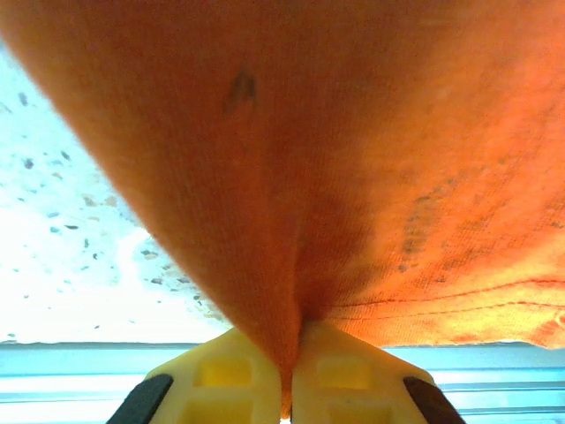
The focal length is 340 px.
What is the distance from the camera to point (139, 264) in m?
0.07

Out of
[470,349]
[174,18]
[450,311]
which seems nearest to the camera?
[174,18]

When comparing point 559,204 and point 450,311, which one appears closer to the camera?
point 559,204

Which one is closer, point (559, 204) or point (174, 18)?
point (174, 18)

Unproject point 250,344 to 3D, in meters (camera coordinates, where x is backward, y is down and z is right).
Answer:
(-0.074, 0.029, -0.007)

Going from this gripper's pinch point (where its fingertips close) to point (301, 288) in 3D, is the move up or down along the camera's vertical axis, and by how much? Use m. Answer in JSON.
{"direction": "up", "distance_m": 0.017}

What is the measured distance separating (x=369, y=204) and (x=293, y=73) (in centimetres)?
2.8

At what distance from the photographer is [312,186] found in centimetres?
6.1

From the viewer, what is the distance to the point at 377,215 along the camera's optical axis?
65mm

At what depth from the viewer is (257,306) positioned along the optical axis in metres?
0.07

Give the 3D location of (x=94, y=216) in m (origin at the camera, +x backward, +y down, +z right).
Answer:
(-0.065, 0.001, -0.036)

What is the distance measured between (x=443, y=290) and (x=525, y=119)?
4.2 centimetres

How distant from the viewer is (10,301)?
3.17 inches

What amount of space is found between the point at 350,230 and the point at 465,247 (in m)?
0.03

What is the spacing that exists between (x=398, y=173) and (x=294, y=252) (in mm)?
25

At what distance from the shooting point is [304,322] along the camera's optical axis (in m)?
0.09

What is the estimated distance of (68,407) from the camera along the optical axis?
0.12 meters

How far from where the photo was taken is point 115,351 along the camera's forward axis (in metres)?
0.10

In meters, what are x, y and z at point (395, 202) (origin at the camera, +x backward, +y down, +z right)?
(-0.064, -0.002, 0.021)

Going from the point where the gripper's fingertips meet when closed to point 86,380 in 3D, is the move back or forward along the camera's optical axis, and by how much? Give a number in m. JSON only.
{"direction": "forward", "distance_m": 0.019}

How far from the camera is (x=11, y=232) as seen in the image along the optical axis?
0.07 m

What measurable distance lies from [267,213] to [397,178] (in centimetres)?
2.4

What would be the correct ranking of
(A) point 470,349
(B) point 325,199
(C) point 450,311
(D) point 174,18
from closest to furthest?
(D) point 174,18 < (B) point 325,199 < (C) point 450,311 < (A) point 470,349

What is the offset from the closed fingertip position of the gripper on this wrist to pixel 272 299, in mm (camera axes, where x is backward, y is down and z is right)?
(24, -17, -3)

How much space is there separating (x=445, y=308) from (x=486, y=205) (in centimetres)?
3.2

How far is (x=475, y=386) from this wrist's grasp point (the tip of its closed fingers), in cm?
9.7
